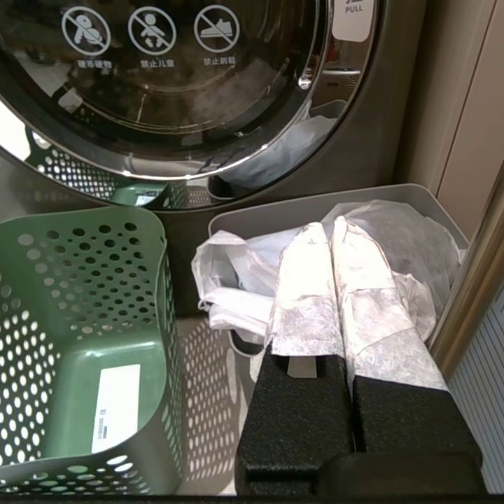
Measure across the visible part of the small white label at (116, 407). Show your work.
Real size ≈ 7.3 cm
Edges: (96, 406), (137, 410)
Apparent size = √((137 - 96)² + (410 - 406)²) = 41 px
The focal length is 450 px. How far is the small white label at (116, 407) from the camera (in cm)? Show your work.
Depth = focal length × real size / apparent size = 450 × 7.3 / 41 = 80.1 cm
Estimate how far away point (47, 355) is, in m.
0.78
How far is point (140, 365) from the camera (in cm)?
83.1
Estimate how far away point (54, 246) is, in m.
0.70
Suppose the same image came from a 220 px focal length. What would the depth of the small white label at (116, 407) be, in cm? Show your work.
Depth = focal length × real size / apparent size = 220 × 7.3 / 41 = 39.2 cm
